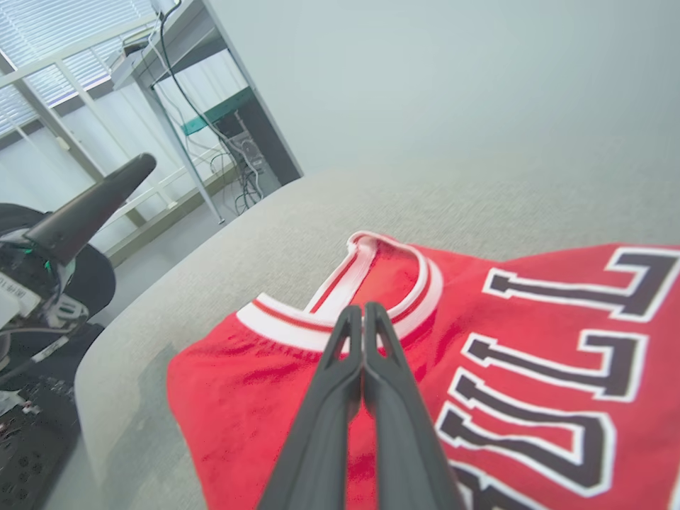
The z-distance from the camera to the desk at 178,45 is 39 in.
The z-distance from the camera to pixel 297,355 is 7 in.
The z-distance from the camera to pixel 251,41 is 31 in.
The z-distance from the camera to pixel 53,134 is 63 in.
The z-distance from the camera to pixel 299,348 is 7 in.
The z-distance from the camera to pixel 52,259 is 10 in.
